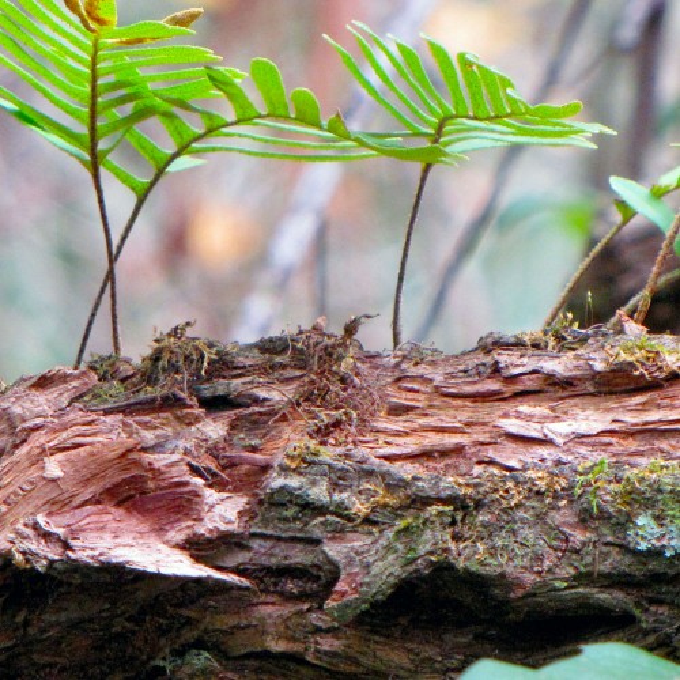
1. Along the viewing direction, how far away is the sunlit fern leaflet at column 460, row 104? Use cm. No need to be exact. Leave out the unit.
29
